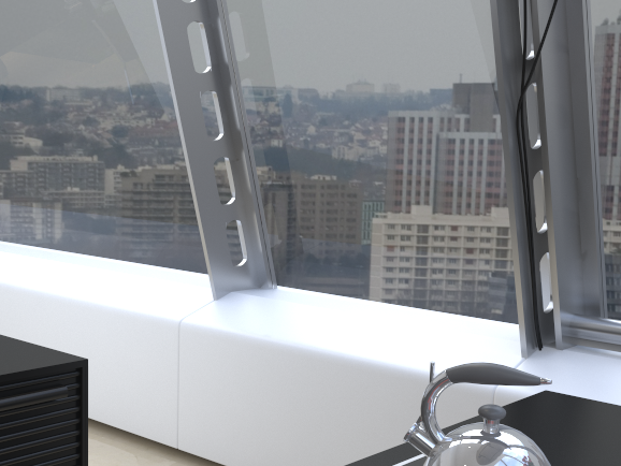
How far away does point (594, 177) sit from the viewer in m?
3.23

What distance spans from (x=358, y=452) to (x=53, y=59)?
8.90ft

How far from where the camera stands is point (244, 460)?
3906 mm

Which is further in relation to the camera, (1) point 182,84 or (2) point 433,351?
(1) point 182,84

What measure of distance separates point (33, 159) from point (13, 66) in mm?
534

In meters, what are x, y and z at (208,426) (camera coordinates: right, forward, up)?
(-0.43, 4.03, -0.83)

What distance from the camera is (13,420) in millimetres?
2249

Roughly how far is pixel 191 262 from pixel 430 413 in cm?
338

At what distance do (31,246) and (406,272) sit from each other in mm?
2777

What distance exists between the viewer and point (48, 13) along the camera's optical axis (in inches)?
191

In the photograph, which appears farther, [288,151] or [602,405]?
[288,151]

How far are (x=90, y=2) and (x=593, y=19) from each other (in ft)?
8.31

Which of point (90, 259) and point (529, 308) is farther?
point (90, 259)

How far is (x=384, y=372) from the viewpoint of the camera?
3.42 meters

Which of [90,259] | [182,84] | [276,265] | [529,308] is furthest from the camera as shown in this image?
[90,259]

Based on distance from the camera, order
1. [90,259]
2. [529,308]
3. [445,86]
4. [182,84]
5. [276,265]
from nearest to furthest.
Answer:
[529,308], [445,86], [182,84], [276,265], [90,259]

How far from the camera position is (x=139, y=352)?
14.2 ft

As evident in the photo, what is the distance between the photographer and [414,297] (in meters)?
3.93

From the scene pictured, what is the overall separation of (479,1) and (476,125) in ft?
1.43

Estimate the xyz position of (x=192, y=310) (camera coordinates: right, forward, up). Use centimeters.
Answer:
(-52, 420, -35)

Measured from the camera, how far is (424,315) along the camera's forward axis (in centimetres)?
389

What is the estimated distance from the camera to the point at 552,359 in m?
3.25

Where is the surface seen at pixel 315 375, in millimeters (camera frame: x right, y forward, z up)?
(18, 3631, -545)
